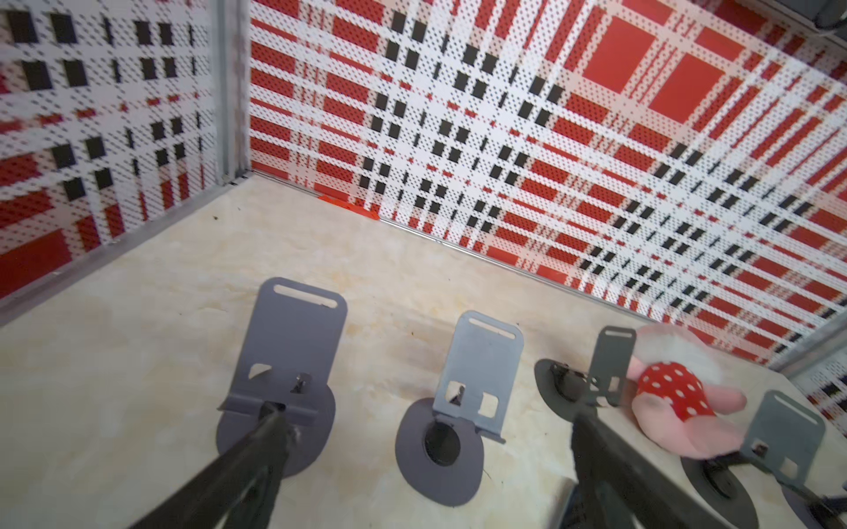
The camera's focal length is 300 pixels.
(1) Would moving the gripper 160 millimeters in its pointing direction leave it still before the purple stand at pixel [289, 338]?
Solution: no
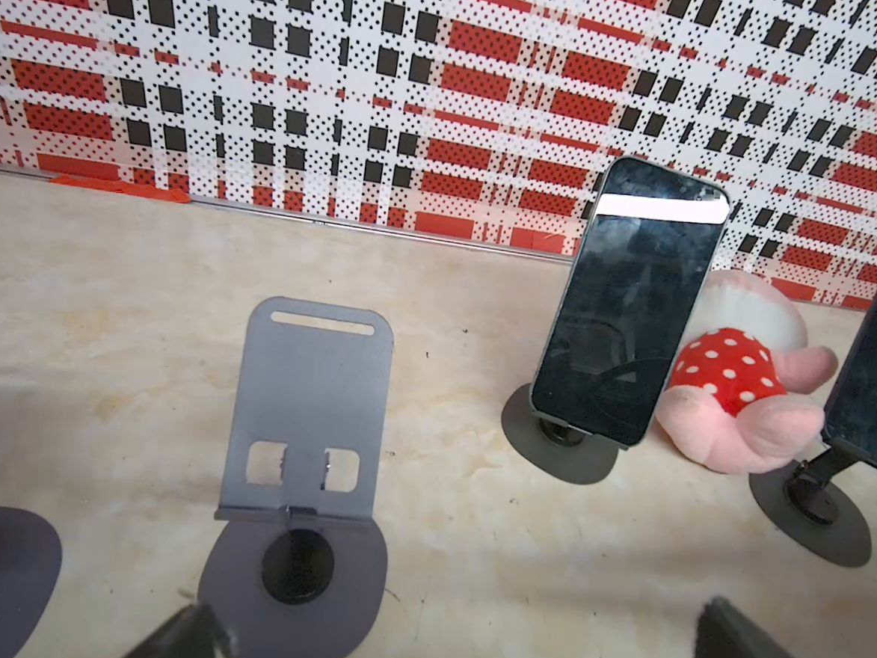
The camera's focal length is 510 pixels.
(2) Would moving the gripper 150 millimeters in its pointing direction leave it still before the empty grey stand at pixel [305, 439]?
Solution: no
